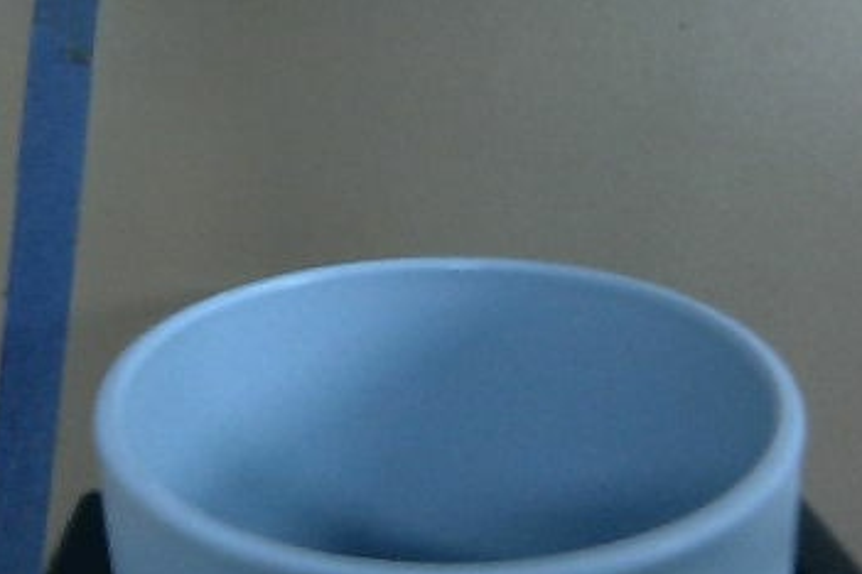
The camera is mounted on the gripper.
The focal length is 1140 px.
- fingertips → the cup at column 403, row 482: 8 millimeters
